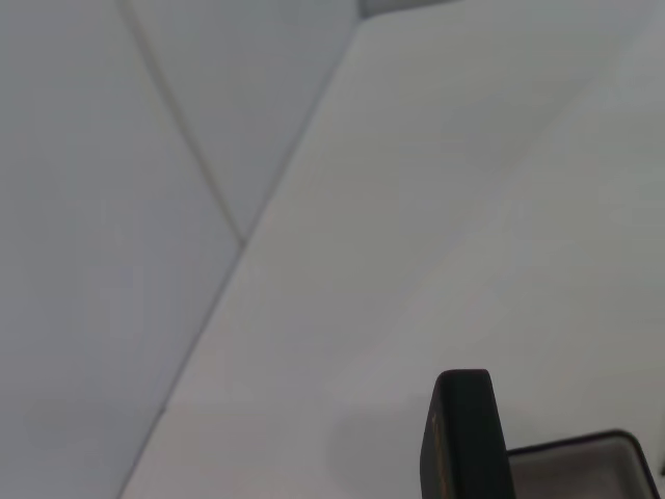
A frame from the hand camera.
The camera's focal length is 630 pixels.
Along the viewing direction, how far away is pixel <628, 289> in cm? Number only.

39

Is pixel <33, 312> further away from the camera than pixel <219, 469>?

no

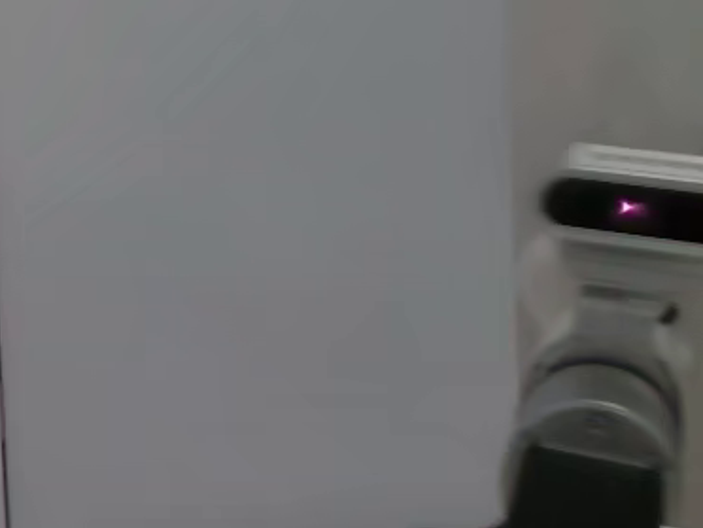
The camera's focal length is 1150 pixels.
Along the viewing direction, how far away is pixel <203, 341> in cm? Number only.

87

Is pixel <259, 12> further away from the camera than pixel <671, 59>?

no

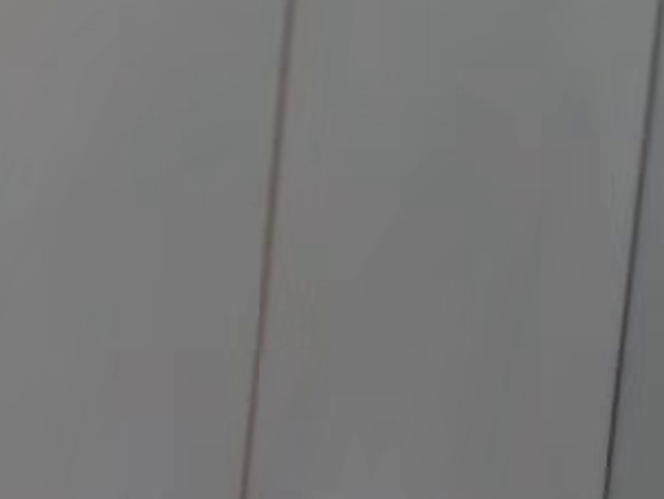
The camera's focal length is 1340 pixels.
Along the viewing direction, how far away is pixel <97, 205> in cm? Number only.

45

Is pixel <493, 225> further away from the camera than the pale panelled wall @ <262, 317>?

yes

